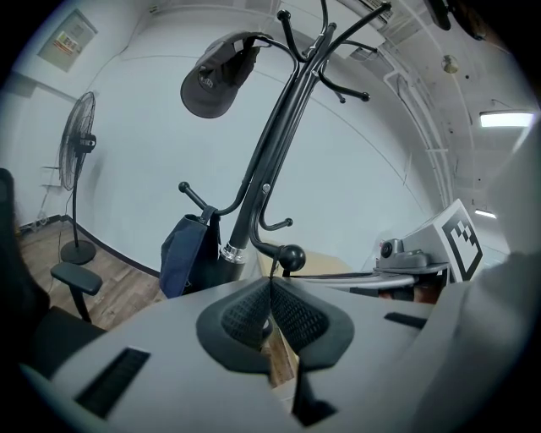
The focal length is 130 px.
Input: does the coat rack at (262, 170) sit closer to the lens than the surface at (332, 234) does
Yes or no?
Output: yes
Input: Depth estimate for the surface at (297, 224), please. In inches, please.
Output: 51.2 inches
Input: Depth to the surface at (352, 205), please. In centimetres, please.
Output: 137.1 centimetres
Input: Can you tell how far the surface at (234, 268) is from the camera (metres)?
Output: 0.227 metres
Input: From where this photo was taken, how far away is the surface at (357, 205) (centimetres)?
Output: 138.6 centimetres
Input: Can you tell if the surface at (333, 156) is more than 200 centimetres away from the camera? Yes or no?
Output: no
